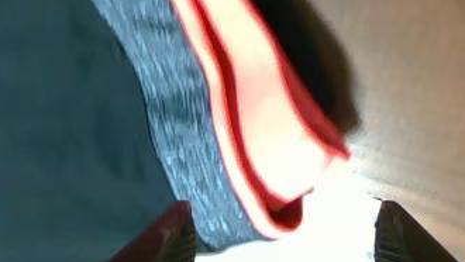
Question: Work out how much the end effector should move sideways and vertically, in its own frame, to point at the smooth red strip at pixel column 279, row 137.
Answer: Move 0.3 cm to the left and 3.7 cm down.

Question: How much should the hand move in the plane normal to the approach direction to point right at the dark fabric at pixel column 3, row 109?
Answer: The in-plane displacement from the gripper axis to the dark fabric at pixel column 3, row 109 amounts to 15.5 cm to the left and 5.1 cm down.

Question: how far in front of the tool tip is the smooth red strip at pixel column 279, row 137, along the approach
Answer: Around 9.6 cm to go.

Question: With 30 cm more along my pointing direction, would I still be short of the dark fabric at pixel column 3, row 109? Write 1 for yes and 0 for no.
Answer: 0

